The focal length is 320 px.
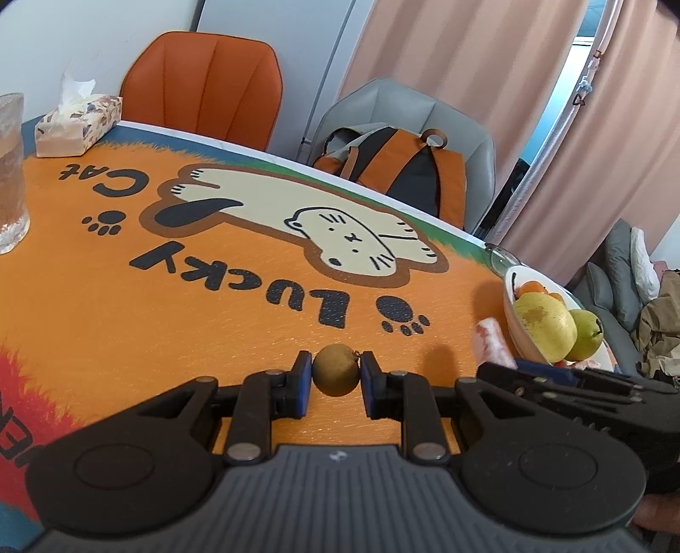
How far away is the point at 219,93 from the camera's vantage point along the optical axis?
2.489 ft

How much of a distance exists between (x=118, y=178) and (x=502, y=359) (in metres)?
0.407

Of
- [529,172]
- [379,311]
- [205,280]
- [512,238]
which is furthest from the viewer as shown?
[512,238]

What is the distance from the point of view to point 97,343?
0.155m

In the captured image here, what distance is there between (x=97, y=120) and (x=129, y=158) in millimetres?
88

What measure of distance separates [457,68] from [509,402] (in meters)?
1.513

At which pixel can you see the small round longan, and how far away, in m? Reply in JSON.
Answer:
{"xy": [336, 369], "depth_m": 0.137}

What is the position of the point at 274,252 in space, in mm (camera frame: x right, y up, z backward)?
(-56, 28, -278)

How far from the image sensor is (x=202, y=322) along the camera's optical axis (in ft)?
0.655

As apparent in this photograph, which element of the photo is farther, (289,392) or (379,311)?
(379,311)

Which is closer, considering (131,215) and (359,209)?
(131,215)

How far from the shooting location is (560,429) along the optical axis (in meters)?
0.057

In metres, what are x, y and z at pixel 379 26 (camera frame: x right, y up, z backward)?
(0.185, 1.124, -1.035)

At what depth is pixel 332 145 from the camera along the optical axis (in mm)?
695

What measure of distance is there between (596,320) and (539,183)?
144.8cm

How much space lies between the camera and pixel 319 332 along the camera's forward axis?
23.1cm

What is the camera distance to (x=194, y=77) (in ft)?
2.324

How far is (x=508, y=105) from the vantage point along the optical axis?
1.158 m
